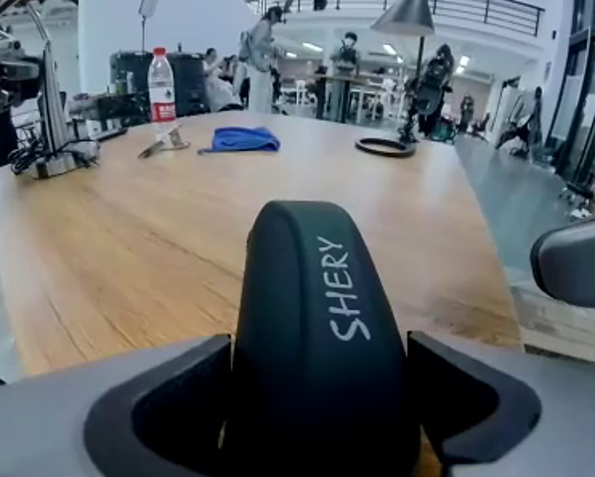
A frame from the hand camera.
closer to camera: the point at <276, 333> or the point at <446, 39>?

the point at <276, 333>

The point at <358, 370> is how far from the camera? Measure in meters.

0.083m

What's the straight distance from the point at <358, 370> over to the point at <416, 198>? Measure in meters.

0.297m

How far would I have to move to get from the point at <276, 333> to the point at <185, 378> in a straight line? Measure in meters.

0.038m

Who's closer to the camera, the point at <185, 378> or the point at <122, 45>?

the point at <185, 378>

